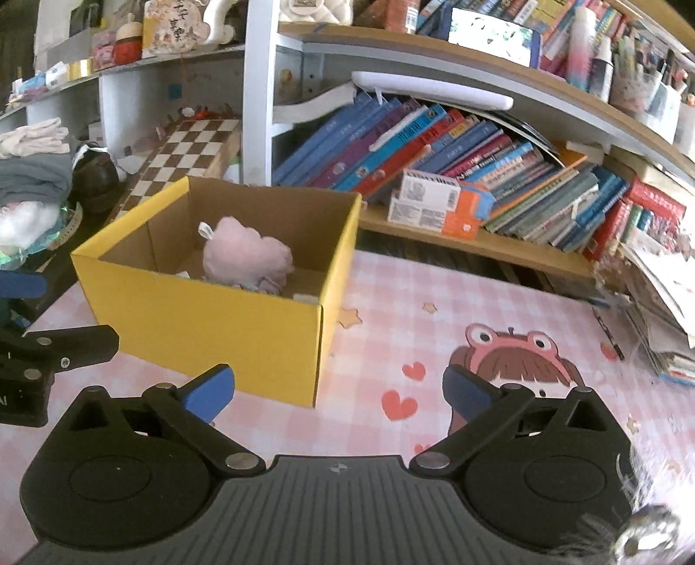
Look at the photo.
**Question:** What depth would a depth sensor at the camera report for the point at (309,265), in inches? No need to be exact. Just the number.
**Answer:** 17

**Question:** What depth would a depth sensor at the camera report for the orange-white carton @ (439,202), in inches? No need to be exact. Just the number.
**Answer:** 18

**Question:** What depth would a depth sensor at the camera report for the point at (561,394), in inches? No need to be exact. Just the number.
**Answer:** 11

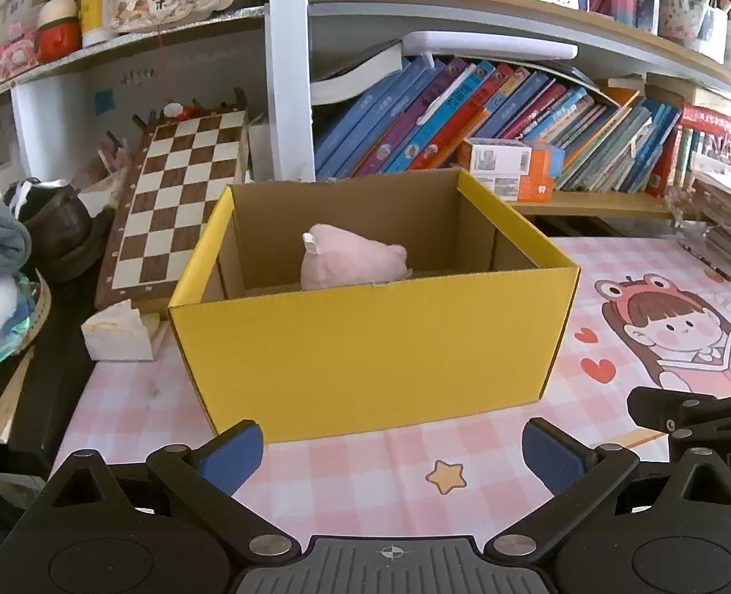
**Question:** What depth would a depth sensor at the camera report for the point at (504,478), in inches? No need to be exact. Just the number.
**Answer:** 9

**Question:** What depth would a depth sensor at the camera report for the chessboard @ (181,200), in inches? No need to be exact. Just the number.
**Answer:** 16

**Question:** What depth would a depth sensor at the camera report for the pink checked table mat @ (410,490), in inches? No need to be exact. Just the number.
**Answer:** 9

